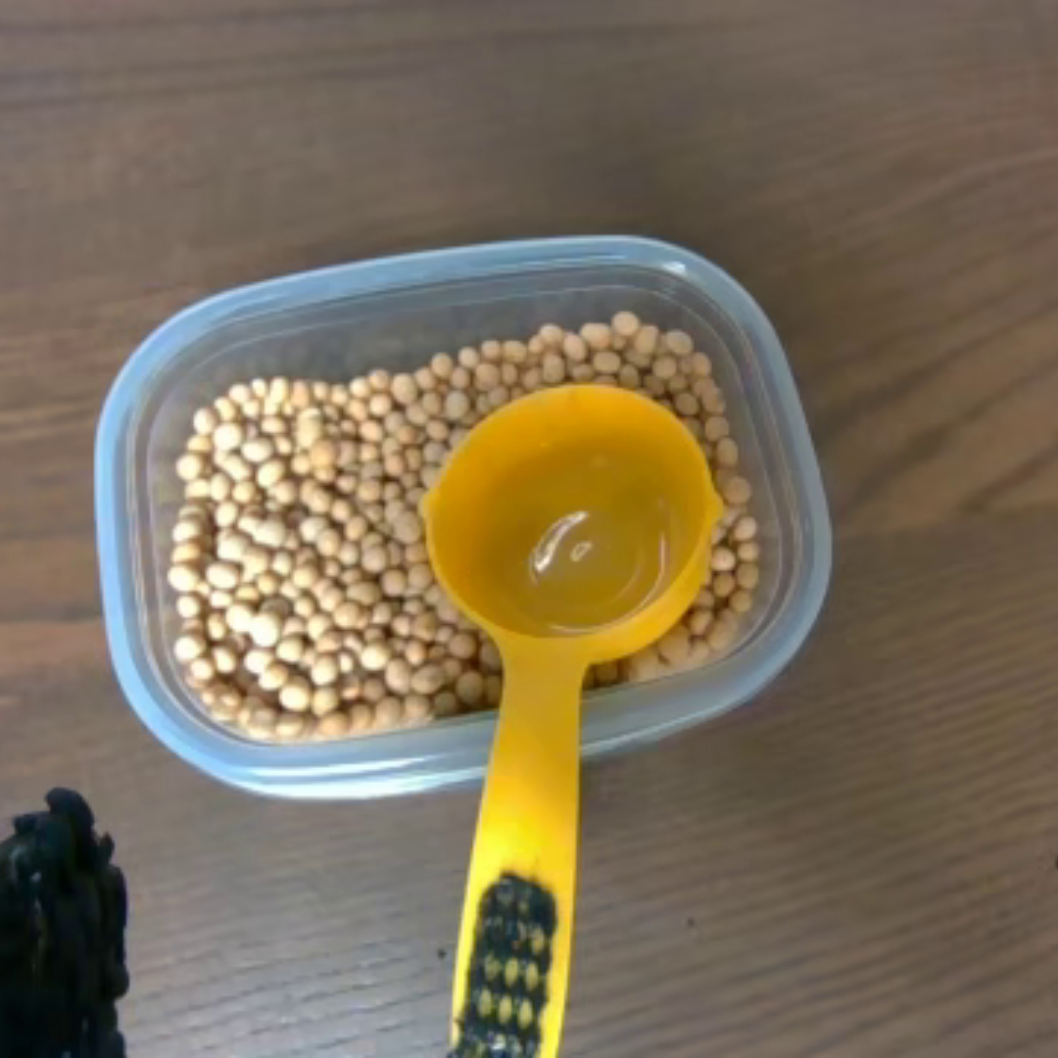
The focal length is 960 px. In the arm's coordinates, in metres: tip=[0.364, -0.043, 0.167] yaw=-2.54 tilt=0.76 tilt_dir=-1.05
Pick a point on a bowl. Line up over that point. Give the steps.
Bowl: at (339, 321)
Where the gripper would land: (520, 859)
Gap right in the picture ≈ -0.045 m
Gap up in the picture ≈ 0.123 m
Picture right, in the arm's axes = (cos(yaw), sin(yaw)) = (cos(-2.54), sin(-2.54)) = (-0.824, -0.566)
Picture up, in the arm's axes = (-sin(yaw), cos(yaw)) = (0.566, -0.824)
Move = gap right × picture right + gap up × picture up = -0.045 × (-0.824, -0.566) + 0.123 × (0.566, -0.824) = (0.107, -0.076) m
New position = tip + move = (0.364, -0.043) + (0.107, -0.076) = (0.471, -0.119) m
Length of the move = √(0.107² + (-0.076)²) = 0.131 m
Lined up before moving (within 0.02 m)? 0.131 ≥ 0.02, so no
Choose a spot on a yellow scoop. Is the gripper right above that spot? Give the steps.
Yellow scoop: at (574, 504)
Where the gripper would land: (520, 859)
Gap right in the picture ≈ 0.013 m
Gap up in the picture ≈ 0.083 m
Picture right, in the arm's axes = (cos(yaw), sin(yaw)) = (cos(-2.54), sin(-2.54)) = (-0.824, -0.566)
Picture up, in the arm's axes = (-sin(yaw), cos(yaw)) = (0.566, -0.824)
Move = gap right × picture right + gap up × picture up = 0.013 × (-0.824, -0.566) + 0.083 × (0.566, -0.824) = (0.036, -0.076) m
New position = tip + move = (0.364, -0.043) + (0.036, -0.076) = (0.400, -0.119) m
Length of the move = √(0.036² + (-0.076)²) = 0.084 m
Lined up (within 0.02 m)? 0.084 ≥ 0.02, so no
